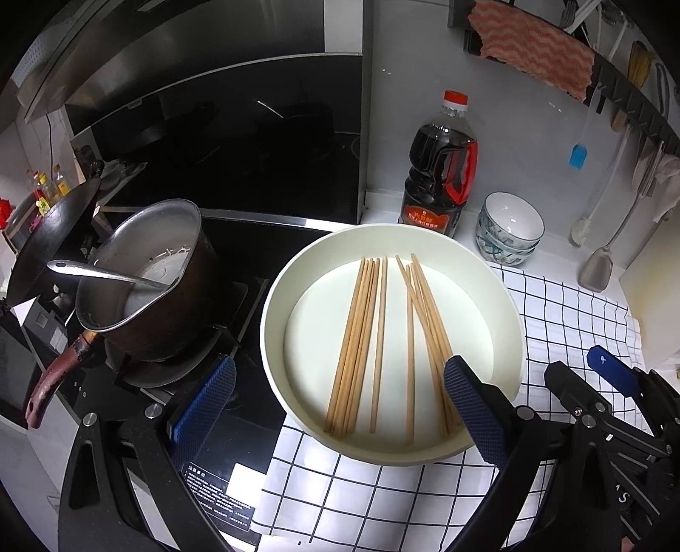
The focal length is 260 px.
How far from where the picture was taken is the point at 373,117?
0.36 metres

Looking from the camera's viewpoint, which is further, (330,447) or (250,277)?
(250,277)

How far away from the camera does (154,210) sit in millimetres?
274

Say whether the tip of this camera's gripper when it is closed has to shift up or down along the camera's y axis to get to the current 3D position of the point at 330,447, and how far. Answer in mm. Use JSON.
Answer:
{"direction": "down", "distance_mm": 95}

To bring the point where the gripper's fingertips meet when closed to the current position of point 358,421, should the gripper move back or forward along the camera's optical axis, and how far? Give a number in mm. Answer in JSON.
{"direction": "forward", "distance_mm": 109}

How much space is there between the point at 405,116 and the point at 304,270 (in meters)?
0.29

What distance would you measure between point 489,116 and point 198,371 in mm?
558

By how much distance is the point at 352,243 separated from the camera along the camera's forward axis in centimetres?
34.7

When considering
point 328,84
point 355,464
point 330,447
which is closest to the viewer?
point 330,447

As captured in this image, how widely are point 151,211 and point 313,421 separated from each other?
0.33m

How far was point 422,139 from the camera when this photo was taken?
0.959 ft

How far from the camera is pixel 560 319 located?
1.077 feet

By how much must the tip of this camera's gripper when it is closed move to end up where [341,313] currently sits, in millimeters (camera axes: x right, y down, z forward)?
(2, 2, 190)

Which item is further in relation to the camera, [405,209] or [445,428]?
[405,209]

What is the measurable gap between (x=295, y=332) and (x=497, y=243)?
0.33m

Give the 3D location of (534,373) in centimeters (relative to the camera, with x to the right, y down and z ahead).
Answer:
(27.7, 12.8, 28.0)

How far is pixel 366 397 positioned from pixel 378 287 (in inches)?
5.73

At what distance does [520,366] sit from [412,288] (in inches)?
6.83

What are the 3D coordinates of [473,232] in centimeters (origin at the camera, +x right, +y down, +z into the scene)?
(25.0, -9.7, 43.9)

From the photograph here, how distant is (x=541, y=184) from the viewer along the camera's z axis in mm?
345

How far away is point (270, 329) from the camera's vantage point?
10.35 inches

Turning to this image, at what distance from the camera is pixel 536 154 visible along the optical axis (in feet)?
1.01

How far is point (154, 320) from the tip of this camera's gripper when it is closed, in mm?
179

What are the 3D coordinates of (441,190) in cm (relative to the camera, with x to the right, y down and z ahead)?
(14.1, -13.0, 32.8)

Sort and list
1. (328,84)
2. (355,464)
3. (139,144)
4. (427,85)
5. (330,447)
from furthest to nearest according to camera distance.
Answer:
(139,144)
(427,85)
(328,84)
(355,464)
(330,447)

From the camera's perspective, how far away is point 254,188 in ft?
1.41

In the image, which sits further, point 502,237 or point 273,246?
point 273,246
